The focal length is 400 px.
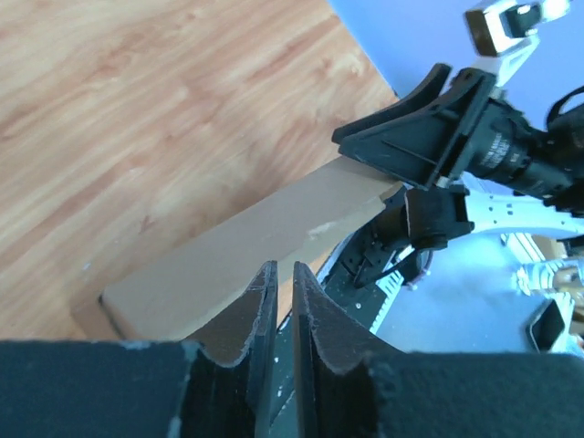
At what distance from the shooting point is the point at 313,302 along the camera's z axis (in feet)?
0.336

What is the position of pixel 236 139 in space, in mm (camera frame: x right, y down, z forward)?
(-73, -106, 524)

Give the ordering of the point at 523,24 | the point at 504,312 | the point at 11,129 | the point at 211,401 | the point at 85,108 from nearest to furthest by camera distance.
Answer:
the point at 211,401
the point at 523,24
the point at 11,129
the point at 85,108
the point at 504,312

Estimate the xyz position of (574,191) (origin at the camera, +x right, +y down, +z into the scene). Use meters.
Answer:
(0.255, -0.025, 0.355)

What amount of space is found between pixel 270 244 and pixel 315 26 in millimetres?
524

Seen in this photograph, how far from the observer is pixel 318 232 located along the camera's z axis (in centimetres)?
27.8

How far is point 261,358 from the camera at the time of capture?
73mm

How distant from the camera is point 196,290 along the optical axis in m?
0.225

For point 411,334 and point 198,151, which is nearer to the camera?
point 198,151

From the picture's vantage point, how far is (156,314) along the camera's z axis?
0.693 feet

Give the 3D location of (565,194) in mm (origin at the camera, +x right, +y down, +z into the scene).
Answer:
(252, -22, 364)

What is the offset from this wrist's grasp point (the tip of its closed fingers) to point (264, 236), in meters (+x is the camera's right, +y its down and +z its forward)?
(-0.016, -0.007, 0.115)

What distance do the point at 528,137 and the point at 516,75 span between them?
0.415 m

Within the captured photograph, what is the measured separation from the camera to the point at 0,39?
0.395 metres

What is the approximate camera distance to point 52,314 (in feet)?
1.209

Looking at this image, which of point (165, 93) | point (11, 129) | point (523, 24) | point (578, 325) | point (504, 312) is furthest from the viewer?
point (578, 325)

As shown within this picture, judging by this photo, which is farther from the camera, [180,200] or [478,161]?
[180,200]

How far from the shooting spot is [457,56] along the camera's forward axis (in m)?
0.694

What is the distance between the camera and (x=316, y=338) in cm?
7.9

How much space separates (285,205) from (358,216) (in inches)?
2.30

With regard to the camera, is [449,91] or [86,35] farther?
[86,35]

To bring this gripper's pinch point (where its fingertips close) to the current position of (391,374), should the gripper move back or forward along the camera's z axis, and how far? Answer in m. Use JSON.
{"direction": "back", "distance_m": 0.117}

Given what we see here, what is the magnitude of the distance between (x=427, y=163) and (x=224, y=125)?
28.8 centimetres

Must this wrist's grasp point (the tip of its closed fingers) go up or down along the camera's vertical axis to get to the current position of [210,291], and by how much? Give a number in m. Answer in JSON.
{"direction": "down", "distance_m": 0.023}

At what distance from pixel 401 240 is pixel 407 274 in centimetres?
9.4

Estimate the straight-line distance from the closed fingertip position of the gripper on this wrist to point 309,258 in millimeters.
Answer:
124

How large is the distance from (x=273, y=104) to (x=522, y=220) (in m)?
0.375
